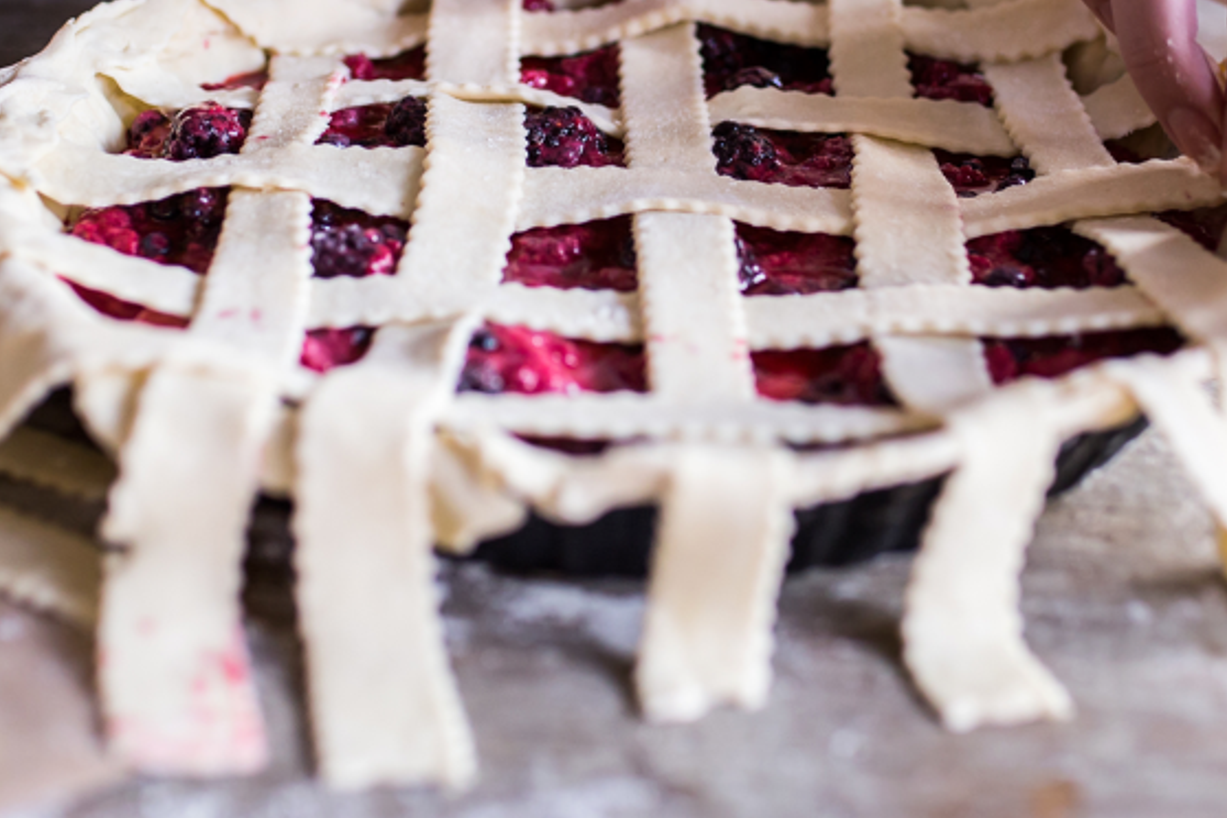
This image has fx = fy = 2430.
What's the biggest dimension of the berry pie filling at 614,236 in inches? A rough figure will do. Digits only. Answer: 9
What's the depth of the unbaked pie in this frame in inches? A rough figure will do. Digits only. Answer: 18
Camera distance of the berry pie filling at 614,236 in inches? A rough figure will do. Digits only. Answer: 19
